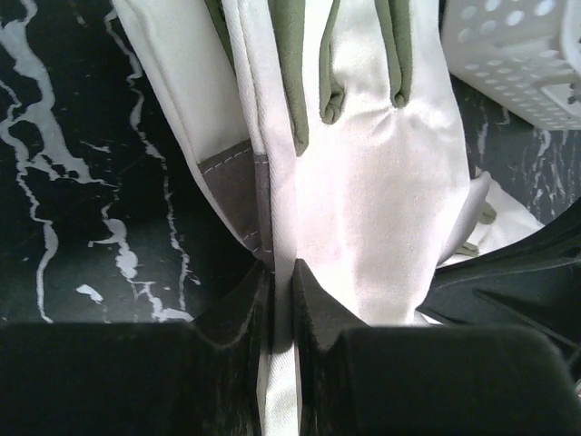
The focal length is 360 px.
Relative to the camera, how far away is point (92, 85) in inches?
5.70

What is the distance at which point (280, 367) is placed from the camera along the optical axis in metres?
0.142

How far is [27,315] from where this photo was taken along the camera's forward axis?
5.63 inches

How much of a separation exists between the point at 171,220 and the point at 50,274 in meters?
0.054

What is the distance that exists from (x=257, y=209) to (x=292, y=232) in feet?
0.050

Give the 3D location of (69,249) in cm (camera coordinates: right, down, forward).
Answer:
(-9.0, 1.2, 14.8)

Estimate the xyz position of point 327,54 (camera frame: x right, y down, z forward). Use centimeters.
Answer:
(1.8, -7.0, 15.0)

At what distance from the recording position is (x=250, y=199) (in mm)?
124

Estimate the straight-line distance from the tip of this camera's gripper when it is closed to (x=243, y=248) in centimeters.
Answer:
5.0

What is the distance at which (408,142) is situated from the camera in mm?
182

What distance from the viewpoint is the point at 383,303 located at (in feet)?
0.601

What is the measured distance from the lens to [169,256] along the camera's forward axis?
0.172 meters

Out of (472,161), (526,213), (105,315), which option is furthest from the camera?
(526,213)

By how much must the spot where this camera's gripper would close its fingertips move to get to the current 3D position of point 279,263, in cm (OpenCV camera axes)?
(-0.1, -0.4, -2.9)

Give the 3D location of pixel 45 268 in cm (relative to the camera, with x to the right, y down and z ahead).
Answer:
(-9.8, 1.9, 14.4)

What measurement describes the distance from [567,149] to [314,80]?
1.371 feet

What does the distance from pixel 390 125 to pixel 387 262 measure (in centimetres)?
6.8

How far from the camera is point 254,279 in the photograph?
0.380ft

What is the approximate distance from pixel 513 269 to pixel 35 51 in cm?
23.1

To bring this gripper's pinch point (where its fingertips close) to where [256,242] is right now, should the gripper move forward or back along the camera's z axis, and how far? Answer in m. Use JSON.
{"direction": "back", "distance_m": 0.019}

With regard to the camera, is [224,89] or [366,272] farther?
[366,272]

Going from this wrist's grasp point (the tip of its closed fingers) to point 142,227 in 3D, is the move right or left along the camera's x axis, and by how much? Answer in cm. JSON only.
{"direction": "left", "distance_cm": 6.4}

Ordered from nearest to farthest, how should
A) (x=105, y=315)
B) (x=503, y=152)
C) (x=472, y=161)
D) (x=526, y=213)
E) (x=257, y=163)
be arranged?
(x=257, y=163) → (x=105, y=315) → (x=472, y=161) → (x=503, y=152) → (x=526, y=213)

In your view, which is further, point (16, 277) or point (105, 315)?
point (105, 315)

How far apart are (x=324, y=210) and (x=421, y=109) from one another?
0.080 m

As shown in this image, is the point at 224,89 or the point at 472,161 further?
the point at 472,161

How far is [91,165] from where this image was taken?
14.9cm
